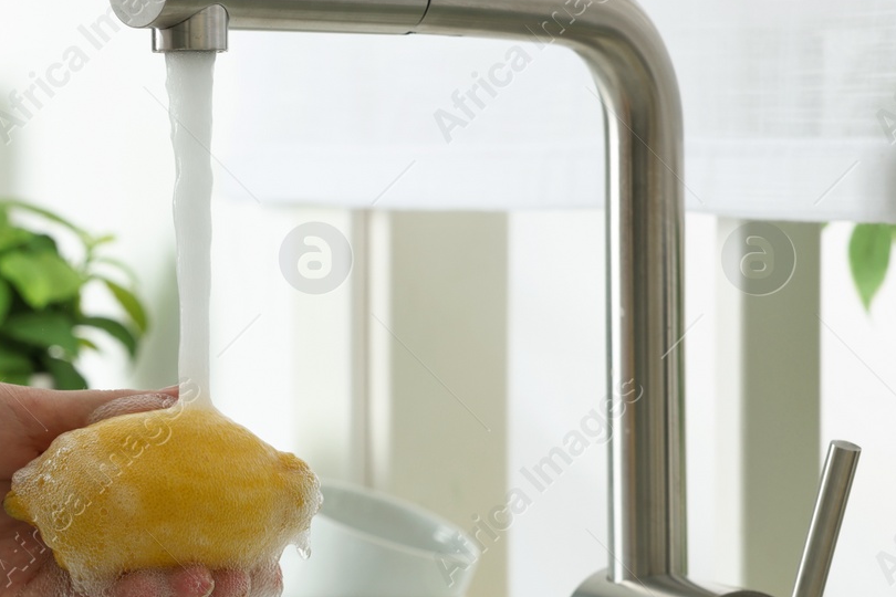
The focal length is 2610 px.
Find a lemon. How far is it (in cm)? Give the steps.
Pixel: (163, 494)
Endpoints: (3, 501), (319, 491)
Size in the image = √((319 − 3)² + (501 − 491)²) = 316 px
Physical size ≈ 8.9 cm
Distance from the camera = focal length × physical size / size in the image = 2610 × 8.9 / 316 = 73.5 cm
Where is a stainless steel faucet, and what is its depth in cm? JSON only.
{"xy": [639, 595], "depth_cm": 76.2}
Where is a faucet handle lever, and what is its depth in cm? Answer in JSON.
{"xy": [821, 536], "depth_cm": 71.1}
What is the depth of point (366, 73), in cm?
108.7
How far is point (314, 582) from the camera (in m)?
0.994
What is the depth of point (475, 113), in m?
1.001
